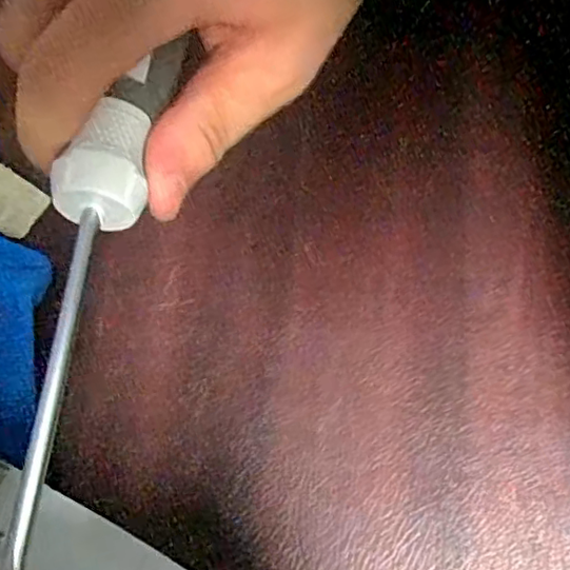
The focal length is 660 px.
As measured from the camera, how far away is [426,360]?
0.291m

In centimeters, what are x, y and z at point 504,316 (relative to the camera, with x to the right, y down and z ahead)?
(9.7, 1.4, 29.4)

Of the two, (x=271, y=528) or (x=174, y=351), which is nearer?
(x=271, y=528)

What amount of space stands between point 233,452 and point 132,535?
5.5cm

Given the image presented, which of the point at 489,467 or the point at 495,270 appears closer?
the point at 489,467

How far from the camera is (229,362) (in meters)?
0.300

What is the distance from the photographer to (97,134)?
0.155 m

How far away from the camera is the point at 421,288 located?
30.3cm

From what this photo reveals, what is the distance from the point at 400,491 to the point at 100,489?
0.427ft

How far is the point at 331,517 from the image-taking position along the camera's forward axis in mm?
273

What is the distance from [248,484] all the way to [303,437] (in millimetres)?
31

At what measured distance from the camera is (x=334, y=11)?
17.7 cm

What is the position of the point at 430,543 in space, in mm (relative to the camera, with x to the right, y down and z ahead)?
(59, 105, 267)

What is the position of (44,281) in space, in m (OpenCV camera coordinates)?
(-0.117, -0.001, 0.316)

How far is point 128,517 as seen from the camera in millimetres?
281

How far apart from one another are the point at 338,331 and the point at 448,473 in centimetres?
7.7

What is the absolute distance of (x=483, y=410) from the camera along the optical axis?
0.922 ft

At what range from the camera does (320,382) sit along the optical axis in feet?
0.961

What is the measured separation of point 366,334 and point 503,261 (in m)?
0.071

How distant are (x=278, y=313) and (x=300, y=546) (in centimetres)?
10.2
